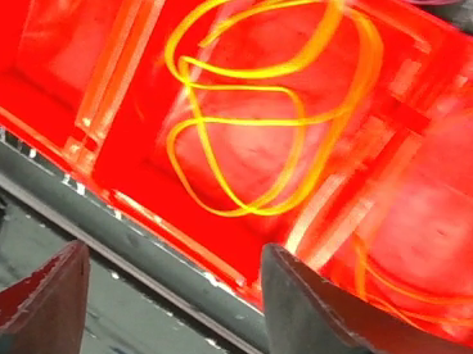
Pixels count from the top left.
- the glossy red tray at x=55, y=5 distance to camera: 32.9cm
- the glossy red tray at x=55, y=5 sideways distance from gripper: 7.9cm left
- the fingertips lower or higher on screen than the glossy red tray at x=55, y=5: lower
